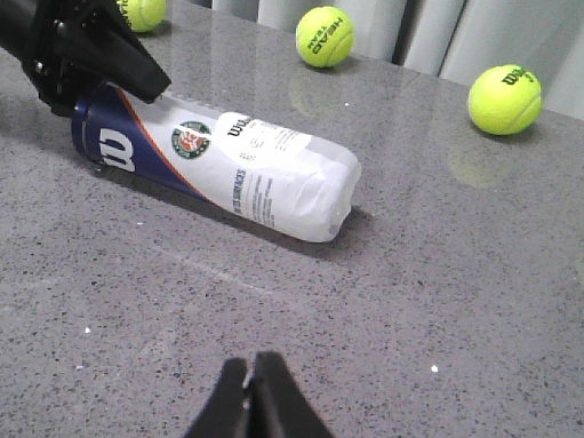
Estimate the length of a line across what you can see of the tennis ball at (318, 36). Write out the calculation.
Physical size ≈ 6.4 cm
Edge pixels: (296, 36), (353, 36)
Size in pixels = 353 - 296 = 57 px
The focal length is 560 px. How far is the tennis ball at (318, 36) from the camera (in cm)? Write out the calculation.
Distance from the camera = focal length × physical size / size in pixels = 560 × 6.4 / 57 = 62.9 cm
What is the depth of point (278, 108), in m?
0.58
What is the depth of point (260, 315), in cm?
36.5
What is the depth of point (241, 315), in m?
0.36
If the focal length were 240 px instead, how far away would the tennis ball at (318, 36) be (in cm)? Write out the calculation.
Distance from the camera = focal length × physical size / size in pixels = 240 × 6.4 / 57 = 26.9 cm
